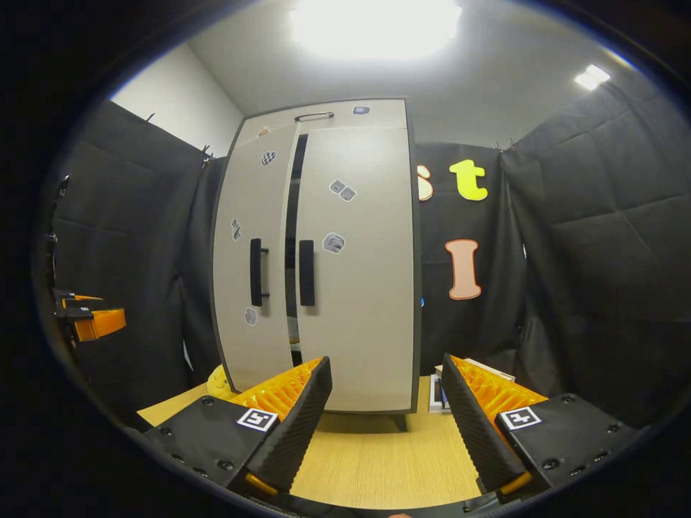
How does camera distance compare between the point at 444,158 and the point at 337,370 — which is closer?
the point at 337,370

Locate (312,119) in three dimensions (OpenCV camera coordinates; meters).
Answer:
(-0.117, -0.449, 0.544)

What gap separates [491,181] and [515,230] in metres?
0.354

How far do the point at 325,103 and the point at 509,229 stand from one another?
1095 mm

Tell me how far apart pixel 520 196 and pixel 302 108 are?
3.635 ft

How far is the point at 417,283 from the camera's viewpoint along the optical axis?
0.467 metres

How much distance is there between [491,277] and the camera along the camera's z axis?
974 mm

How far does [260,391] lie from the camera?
0.095m

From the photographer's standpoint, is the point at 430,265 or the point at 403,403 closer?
the point at 403,403

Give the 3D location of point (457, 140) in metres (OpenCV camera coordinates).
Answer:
(0.648, -0.845, 1.120)

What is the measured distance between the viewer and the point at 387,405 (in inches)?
17.58

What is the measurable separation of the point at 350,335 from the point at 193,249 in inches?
42.28

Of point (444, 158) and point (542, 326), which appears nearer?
point (542, 326)

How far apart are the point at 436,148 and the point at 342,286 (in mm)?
1158

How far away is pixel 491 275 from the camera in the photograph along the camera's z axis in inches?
38.42

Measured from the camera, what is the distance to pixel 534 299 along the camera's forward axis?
0.832m

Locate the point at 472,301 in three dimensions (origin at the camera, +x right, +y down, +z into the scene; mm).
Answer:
(606, 237, 969)

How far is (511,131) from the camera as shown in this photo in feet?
3.181

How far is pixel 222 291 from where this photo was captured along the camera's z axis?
1.694 ft

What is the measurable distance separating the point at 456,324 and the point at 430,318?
145 mm

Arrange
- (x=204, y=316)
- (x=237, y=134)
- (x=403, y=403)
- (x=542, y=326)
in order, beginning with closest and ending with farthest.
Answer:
1. (x=403, y=403)
2. (x=237, y=134)
3. (x=542, y=326)
4. (x=204, y=316)

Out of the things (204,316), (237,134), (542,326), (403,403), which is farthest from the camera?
(204,316)

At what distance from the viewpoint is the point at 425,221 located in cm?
104.8
